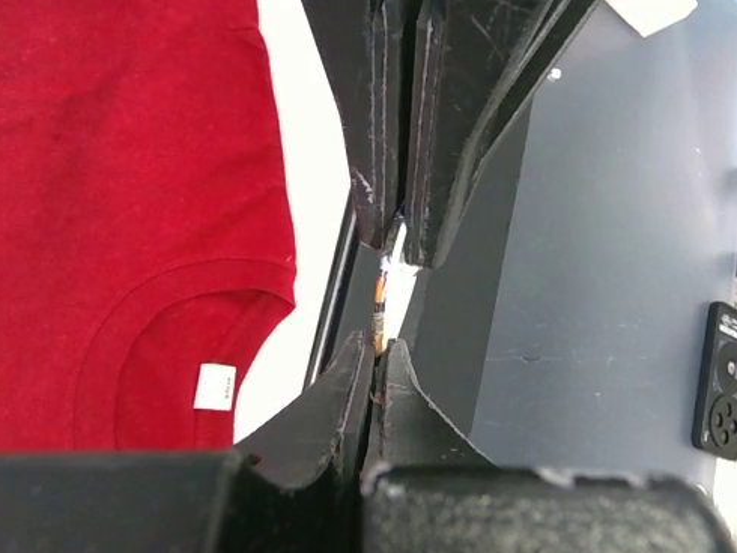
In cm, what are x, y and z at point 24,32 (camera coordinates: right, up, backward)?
(-17.8, 12.6, -31.3)

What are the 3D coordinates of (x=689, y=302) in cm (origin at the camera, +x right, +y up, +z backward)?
(35.7, -2.9, -63.6)

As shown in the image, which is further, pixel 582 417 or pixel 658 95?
pixel 658 95

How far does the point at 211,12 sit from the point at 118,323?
7.67 inches

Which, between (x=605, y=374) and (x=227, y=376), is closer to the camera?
(x=227, y=376)

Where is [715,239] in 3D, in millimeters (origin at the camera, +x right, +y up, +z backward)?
(410, 44, -677)

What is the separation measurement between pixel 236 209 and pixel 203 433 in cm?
13.4

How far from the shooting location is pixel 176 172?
349mm

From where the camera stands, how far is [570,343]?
1.722 ft

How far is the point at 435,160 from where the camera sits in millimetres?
114

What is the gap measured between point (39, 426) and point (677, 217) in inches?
24.57

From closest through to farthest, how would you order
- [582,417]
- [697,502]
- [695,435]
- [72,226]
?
[697,502]
[72,226]
[582,417]
[695,435]

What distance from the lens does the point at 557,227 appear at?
527 mm

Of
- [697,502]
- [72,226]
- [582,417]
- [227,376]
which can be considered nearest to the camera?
[697,502]

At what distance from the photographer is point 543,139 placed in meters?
0.525

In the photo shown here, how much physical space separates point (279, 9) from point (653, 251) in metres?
0.443

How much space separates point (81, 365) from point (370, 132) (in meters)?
0.260

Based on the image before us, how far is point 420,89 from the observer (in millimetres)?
106

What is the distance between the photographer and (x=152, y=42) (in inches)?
13.64

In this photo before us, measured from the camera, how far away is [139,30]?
343 millimetres

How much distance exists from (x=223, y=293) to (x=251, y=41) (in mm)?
161

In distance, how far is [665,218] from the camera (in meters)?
0.624

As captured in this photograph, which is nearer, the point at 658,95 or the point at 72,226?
the point at 72,226
